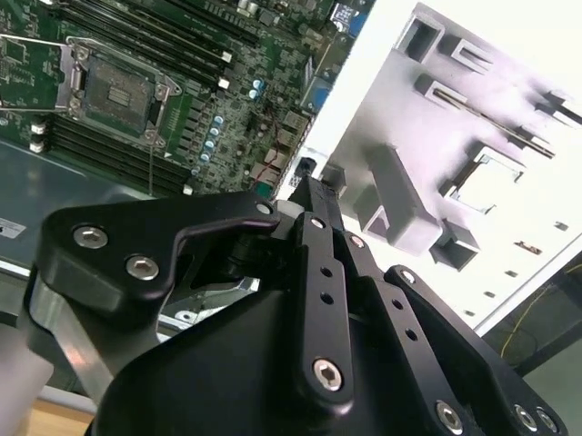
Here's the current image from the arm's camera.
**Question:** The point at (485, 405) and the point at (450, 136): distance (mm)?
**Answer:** Measured in 3D, the distance from the point at (485, 405) to the point at (450, 136) is 317 mm.

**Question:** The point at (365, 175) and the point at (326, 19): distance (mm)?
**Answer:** Measured in 3D, the distance from the point at (365, 175) to the point at (326, 19) is 155 mm.

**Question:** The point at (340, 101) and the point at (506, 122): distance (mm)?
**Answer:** Measured in 3D, the distance from the point at (340, 101) to the point at (506, 122) is 248 mm.

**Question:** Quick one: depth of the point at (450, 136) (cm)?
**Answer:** The camera sees the point at (450, 136) at a depth of 35.2 cm.

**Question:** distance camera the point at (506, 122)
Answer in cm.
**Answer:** The range from the camera to the point at (506, 122) is 34.2 cm.

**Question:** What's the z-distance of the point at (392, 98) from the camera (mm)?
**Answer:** Along the camera's viewing axis, the point at (392, 98) is 335 mm out.

